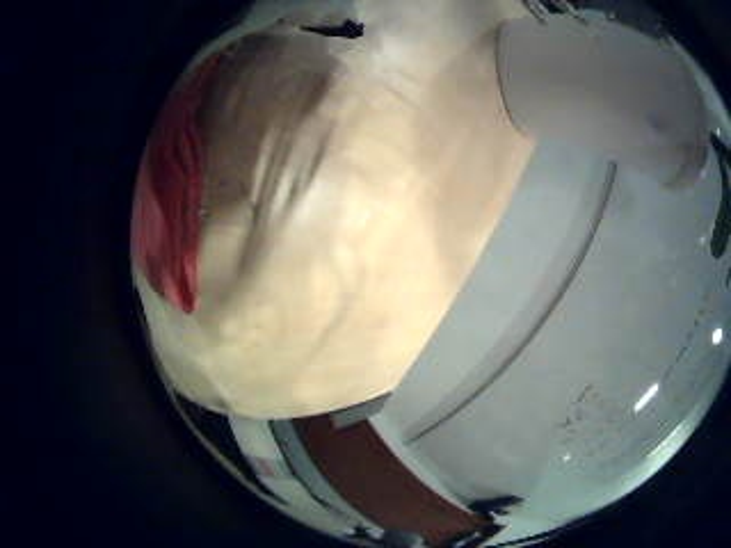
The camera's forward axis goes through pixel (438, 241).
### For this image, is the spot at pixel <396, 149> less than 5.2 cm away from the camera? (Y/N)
N.

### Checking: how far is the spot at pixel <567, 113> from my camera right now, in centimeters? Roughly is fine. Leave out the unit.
10

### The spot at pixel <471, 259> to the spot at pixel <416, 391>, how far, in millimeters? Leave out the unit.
1061

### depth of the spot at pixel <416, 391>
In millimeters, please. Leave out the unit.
814

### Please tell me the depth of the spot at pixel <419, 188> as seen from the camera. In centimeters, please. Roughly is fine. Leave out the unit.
13

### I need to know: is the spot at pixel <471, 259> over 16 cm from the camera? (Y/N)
Y.

